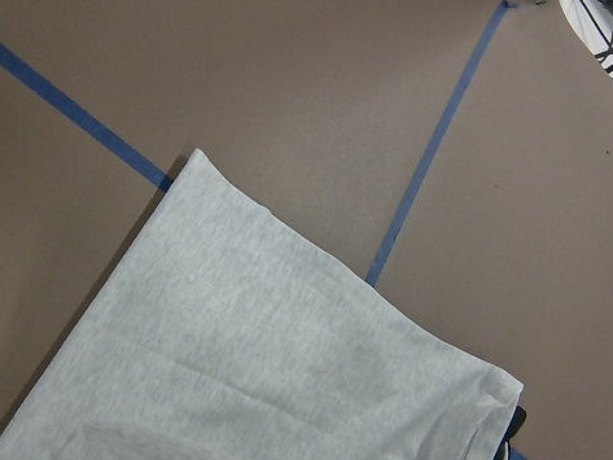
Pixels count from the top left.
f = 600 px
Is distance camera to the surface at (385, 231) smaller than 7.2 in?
no

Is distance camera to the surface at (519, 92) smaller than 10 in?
no

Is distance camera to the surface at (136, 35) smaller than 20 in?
yes

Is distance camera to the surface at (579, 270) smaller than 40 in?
yes

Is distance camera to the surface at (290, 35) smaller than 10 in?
no

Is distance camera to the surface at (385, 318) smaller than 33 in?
yes

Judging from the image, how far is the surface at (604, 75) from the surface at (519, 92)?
6 in

